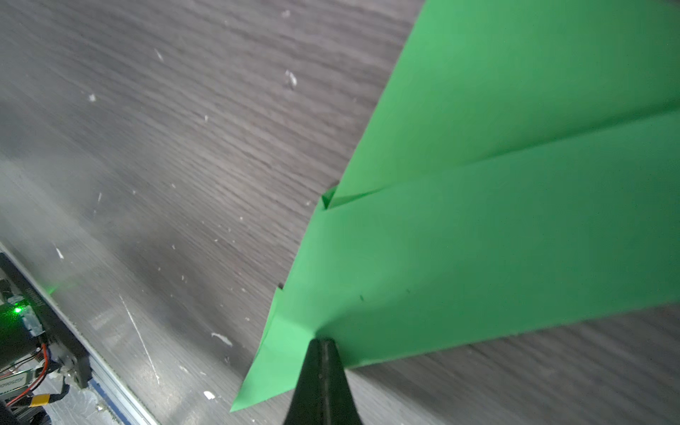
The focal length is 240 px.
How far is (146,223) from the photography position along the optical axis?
5.12 inches

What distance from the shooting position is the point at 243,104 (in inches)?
3.15

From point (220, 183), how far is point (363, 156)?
6.0cm

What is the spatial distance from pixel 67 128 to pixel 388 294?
0.196m

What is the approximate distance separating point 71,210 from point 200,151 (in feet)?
0.512

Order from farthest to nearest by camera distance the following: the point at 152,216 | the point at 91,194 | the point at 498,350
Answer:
the point at 91,194 → the point at 152,216 → the point at 498,350

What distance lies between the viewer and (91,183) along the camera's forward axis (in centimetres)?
14.6

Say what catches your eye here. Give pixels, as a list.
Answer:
- folded paper (497,220)

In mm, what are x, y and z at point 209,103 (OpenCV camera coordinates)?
(-42, -38, 86)

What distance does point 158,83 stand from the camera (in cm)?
9.5

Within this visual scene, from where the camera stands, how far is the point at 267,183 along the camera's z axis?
3.37 inches

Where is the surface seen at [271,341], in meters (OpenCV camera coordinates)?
(-0.025, 0.054, 0.108)

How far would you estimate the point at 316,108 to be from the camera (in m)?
0.069

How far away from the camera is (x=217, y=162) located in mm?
93

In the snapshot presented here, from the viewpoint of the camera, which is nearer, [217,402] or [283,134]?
[283,134]

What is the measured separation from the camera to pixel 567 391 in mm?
62

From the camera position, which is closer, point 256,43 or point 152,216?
point 256,43

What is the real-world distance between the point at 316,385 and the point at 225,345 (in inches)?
3.29
